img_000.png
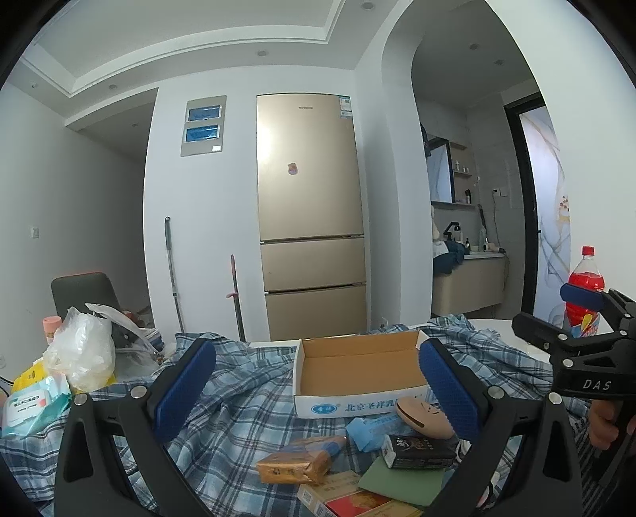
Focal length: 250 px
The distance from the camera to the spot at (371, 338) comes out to 0.4 meters.
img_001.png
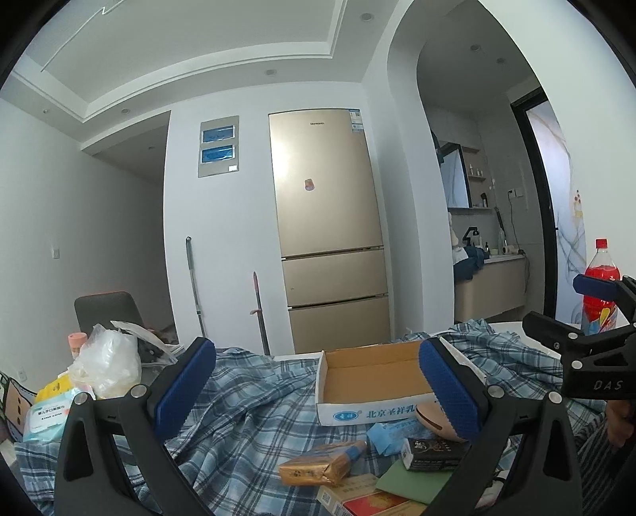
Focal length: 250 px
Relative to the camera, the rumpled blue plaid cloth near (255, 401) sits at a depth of 0.3 meters.
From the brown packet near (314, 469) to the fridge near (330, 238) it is 1.1 meters.
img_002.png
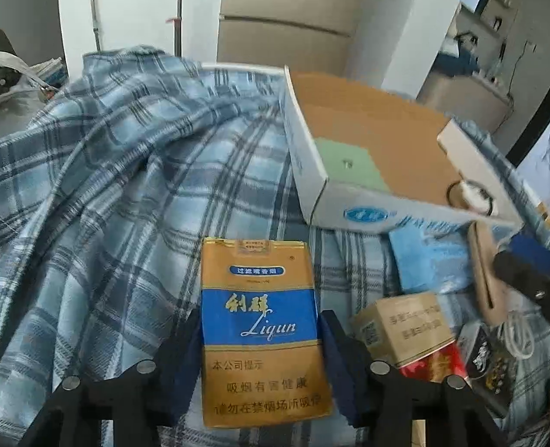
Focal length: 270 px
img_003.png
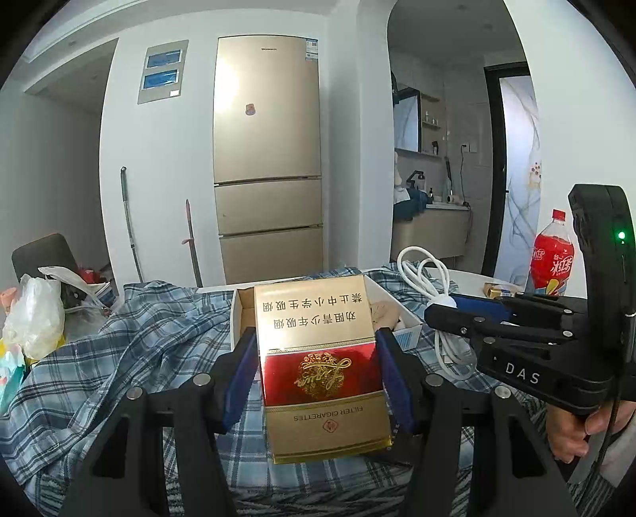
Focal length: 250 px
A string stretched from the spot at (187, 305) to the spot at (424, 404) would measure 0.5 meters.
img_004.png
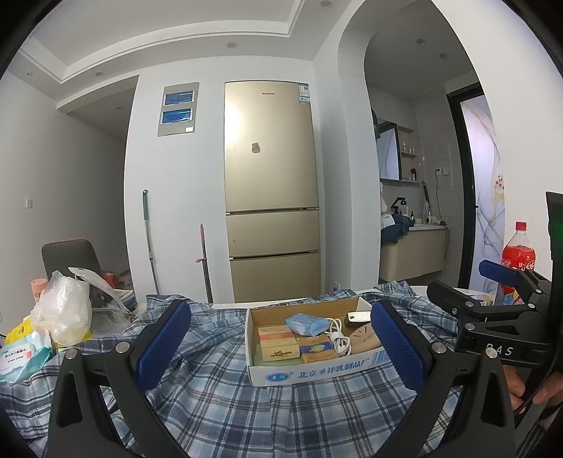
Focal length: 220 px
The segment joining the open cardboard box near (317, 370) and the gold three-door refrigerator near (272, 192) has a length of 1.0 meters.
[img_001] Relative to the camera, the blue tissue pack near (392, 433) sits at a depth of 0.2 meters.
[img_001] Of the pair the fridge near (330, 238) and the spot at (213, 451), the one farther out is the fridge near (330, 238).
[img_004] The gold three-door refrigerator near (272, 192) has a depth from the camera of 1.2 meters.
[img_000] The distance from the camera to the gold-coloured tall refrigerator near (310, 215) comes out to 1.2 meters.
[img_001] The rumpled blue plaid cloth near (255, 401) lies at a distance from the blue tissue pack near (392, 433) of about 0.2 meters.
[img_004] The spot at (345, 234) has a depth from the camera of 1.5 meters.
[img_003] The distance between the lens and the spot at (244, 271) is 1.2 meters.
